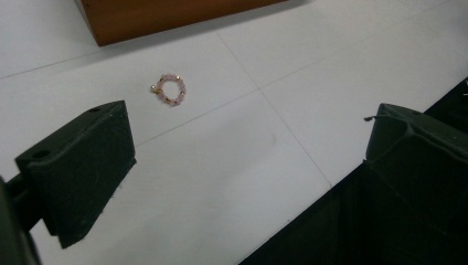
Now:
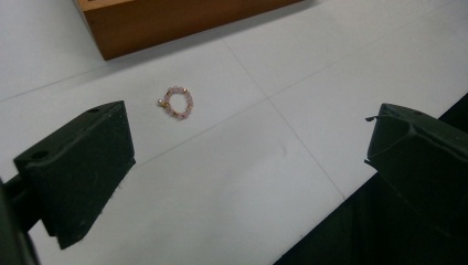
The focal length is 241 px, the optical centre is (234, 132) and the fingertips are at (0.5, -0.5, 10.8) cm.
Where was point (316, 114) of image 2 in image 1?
[306, 106]
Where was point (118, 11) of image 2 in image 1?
out of view
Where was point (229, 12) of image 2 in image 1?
[222, 5]
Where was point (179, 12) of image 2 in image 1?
[174, 2]
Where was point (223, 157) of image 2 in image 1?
[214, 143]
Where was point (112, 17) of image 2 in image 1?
[107, 1]
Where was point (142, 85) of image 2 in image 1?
[136, 71]
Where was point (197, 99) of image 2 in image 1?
[189, 87]
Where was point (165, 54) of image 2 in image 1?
[159, 43]
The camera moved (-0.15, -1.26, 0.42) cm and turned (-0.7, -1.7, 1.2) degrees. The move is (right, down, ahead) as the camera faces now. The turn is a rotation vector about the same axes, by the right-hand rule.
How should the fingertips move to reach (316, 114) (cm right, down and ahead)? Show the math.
Match in image 1: (306, 106)
Lens distortion: small
Without the rotation = (306, 106) rotated by (0.7, 1.7, -1.2) degrees = (313, 101)
Parallax in y = 101 - 114 = -13 px
Pixels from centre = 101 - 132 = -31 px
Depth = (focal length · move down - pixels from centre · move ahead) / parallax = (241 · (-1.26) - (-31) · 0.42) / (-13) = (-303.66 - (-13.02)) / (-13) = -290.64 / (-13) = 22.4 cm
Right of the camera = (x - centre x) · depth / focal length = (316 - 234) · 22.4 / 241 = 7.6 cm
Down from the camera = (y - centre y) · depth / focal length = (114 - 132) · 22.4 / 241 = -1.7 cm
From the fingertips = (right, down, depth) - fingertips = (7.6, -1.7, 22.4) - (0.5, -0.5, 10.8) = (7.1, -1.2, 11.6) cm
Would the fingertips close on that exact spot? no
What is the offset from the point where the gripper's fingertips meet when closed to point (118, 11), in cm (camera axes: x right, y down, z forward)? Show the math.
Match in image 1: out of view, so can't triangulate
Depth ≈ 17.0 cm
Right of the camera ≈ -8.3 cm
Down from the camera ≈ -8.7 cm
From the fingertips = (right, down, depth) - fingertips = (-8.3, -8.7, 17.0) - (0.5, -0.5, 10.8) = (-8.8, -8.2, 6.2) cm
Would the fingertips close on that exact spot? no
